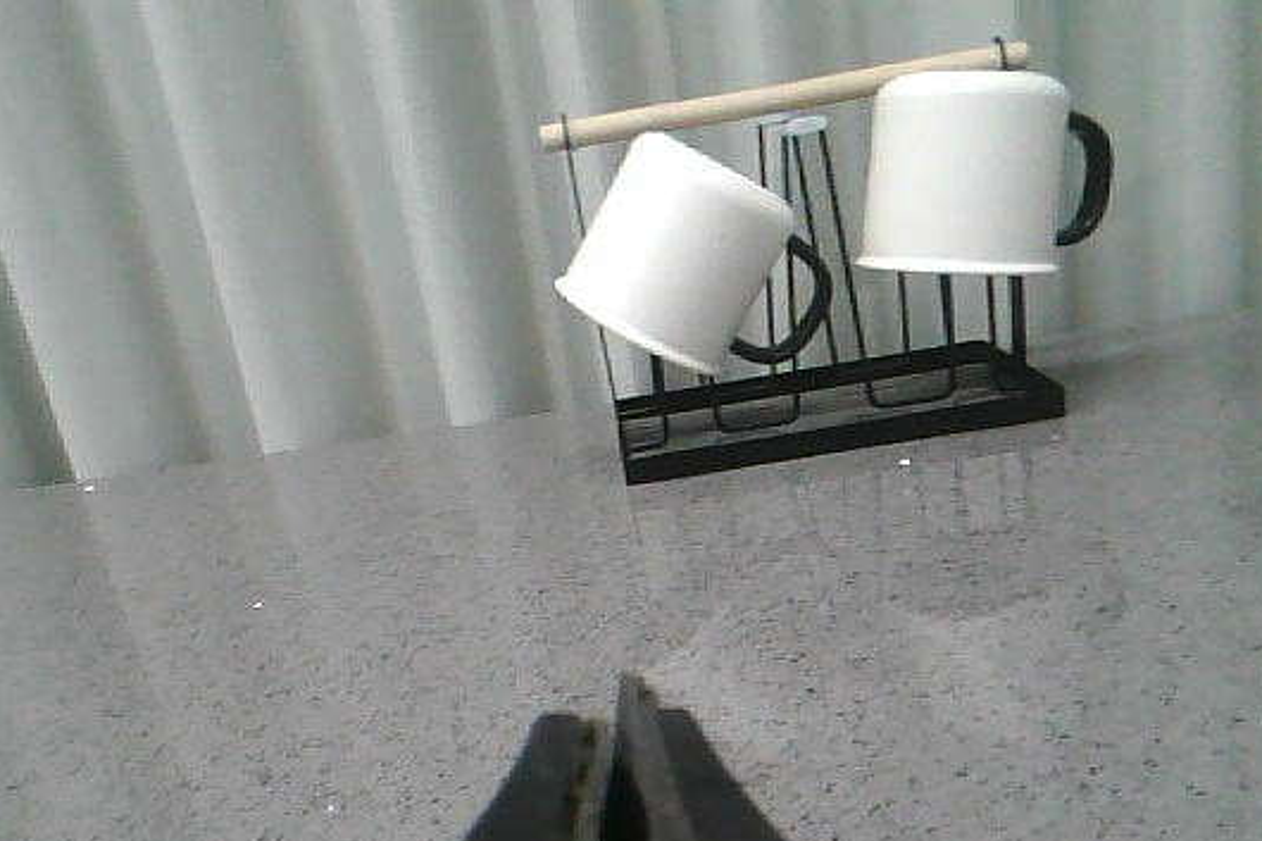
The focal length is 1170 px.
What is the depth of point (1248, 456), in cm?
51.4
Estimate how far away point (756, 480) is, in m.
0.59
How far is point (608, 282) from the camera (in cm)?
54.7
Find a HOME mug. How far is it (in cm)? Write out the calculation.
Location: (684, 244)
Edge pixels: (658, 357), (753, 183)
Size in pixels = sqrt((753 - 658)^2 + (357 - 183)^2) = 198 px
Actual size: about 8.8 cm
Depth = focal length * actual size / size in pixels = 1170 * 8.8 / 198 = 52.0 cm
